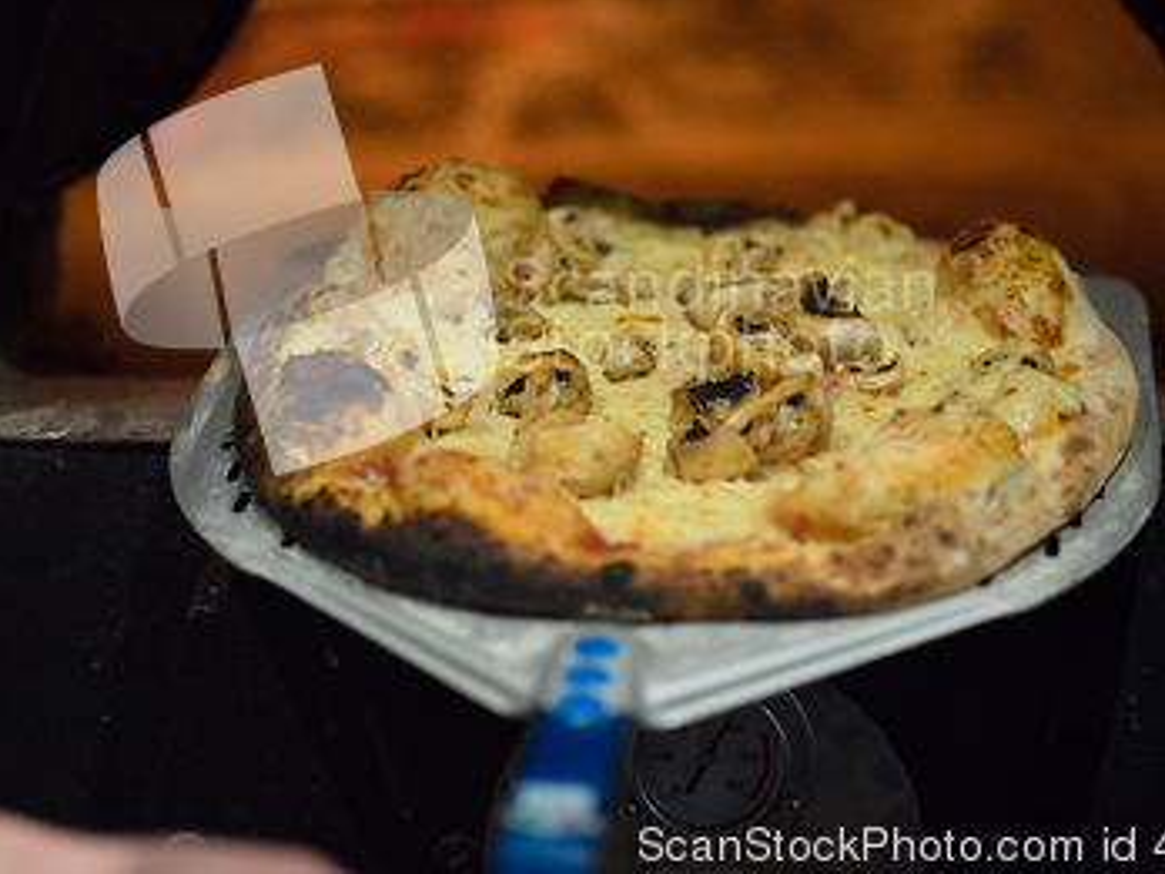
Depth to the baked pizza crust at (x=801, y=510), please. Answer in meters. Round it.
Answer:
about 0.63 meters
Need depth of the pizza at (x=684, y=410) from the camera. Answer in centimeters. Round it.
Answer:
about 69 centimeters
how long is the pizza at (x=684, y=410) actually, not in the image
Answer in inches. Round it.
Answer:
about 12 inches
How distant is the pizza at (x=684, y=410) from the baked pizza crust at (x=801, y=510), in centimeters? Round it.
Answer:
about 7 centimeters
